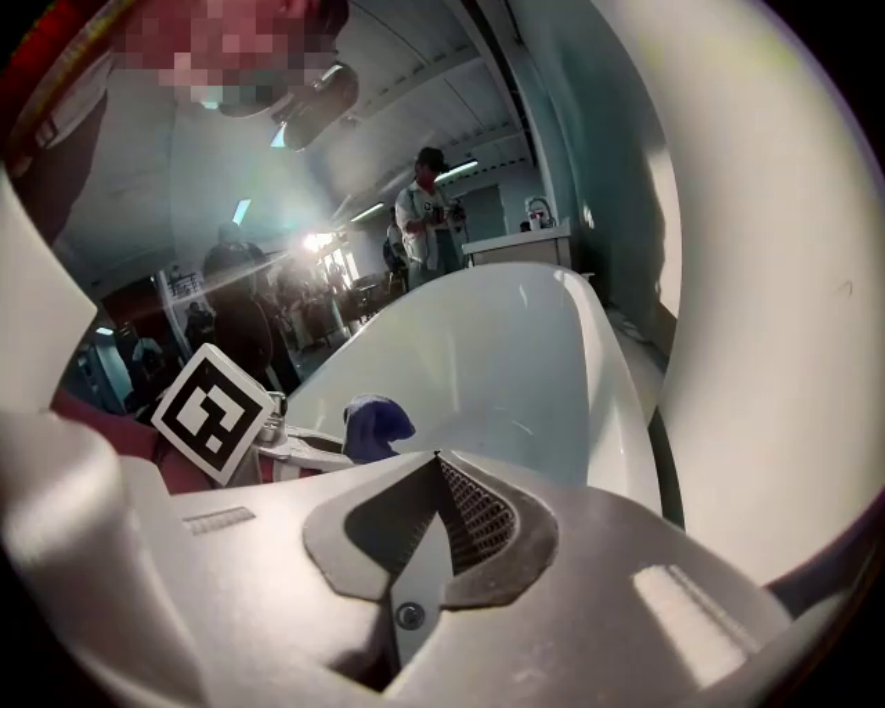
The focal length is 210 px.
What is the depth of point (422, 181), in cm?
125.3
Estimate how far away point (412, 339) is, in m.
0.78
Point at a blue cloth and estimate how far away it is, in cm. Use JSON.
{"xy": [376, 421], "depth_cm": 20.2}
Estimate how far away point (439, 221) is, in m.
1.29
